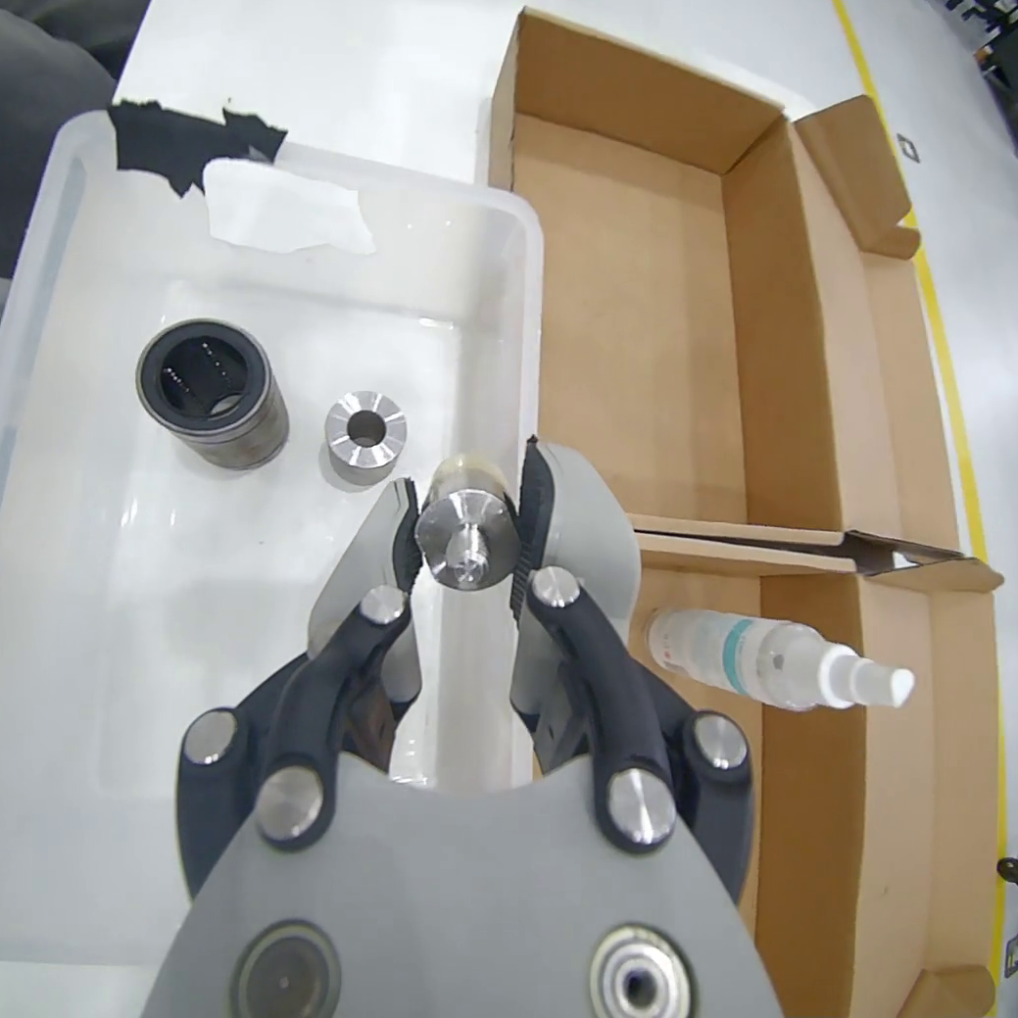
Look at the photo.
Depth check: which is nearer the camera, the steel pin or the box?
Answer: The steel pin
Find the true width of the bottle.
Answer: ~4.0 centimeters
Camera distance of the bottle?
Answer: ~21.5 centimeters
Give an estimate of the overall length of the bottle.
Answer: ~13.5 centimeters
